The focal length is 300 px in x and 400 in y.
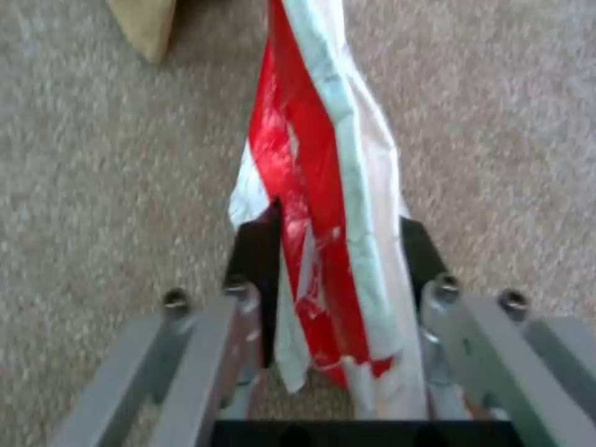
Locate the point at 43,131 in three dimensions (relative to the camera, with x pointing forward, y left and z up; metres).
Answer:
(0.118, 0.101, 0.027)

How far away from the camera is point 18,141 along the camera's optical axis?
116 millimetres

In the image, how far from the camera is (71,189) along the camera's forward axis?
0.389 feet

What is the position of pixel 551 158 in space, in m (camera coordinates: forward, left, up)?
(0.176, -0.148, 0.029)

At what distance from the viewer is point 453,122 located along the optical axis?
0.536ft

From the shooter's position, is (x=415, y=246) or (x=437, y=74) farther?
(x=437, y=74)

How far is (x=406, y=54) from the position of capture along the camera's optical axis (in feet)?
0.53

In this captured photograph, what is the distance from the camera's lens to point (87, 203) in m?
0.12

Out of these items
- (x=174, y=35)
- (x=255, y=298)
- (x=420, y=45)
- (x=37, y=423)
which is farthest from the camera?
(x=420, y=45)

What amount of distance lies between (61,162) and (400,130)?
15.3cm

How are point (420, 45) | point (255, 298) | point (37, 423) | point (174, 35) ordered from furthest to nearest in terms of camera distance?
1. point (420, 45)
2. point (174, 35)
3. point (37, 423)
4. point (255, 298)

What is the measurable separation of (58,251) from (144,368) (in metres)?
0.08

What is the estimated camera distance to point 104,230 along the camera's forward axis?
12.0 cm

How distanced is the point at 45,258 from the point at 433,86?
0.19 m

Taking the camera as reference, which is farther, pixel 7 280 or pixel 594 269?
pixel 594 269

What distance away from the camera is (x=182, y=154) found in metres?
0.13

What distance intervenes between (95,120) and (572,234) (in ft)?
0.82

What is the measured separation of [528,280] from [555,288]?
1.8 cm

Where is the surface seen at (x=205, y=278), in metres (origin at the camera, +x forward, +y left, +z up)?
(0.127, 0.040, -0.017)

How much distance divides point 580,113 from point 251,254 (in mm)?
216

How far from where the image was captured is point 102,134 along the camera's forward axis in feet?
0.40

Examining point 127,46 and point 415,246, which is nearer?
point 415,246

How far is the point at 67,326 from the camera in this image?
11.4 cm
